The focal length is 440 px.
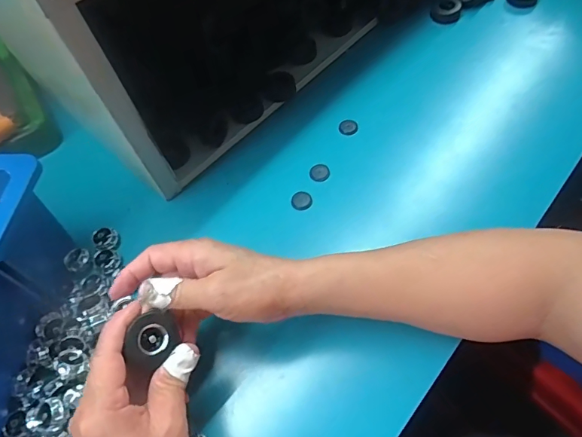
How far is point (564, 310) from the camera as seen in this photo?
303 millimetres

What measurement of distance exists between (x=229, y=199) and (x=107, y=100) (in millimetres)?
164

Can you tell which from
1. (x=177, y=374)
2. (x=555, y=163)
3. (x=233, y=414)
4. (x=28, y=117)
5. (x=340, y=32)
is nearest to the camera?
(x=177, y=374)

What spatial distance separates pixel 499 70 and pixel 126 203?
0.481 meters

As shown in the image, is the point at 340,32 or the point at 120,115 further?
the point at 340,32

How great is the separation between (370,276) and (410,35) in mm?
416

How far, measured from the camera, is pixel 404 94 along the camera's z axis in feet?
1.777

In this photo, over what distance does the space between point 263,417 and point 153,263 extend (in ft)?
0.501

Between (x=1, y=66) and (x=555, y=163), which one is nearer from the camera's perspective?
(x=555, y=163)

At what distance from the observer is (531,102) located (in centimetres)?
51.3

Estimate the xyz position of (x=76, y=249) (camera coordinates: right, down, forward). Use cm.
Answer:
(-21.0, 3.0, 43.1)

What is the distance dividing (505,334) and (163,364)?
25.0cm

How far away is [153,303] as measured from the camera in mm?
316

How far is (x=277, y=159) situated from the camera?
19.15 inches

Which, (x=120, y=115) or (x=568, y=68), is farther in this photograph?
(x=568, y=68)

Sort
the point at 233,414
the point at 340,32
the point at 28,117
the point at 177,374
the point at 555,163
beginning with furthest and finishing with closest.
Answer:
the point at 340,32
the point at 28,117
the point at 555,163
the point at 233,414
the point at 177,374

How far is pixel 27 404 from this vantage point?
0.349m

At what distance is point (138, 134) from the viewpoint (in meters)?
0.394

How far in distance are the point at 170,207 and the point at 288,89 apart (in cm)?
20.2

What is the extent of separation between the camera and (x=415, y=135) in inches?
19.97

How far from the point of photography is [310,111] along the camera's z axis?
0.527m

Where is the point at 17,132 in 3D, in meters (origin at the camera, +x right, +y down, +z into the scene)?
(-0.314, -0.099, 0.505)

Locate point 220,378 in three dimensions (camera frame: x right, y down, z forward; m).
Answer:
(-0.059, 0.134, 0.367)
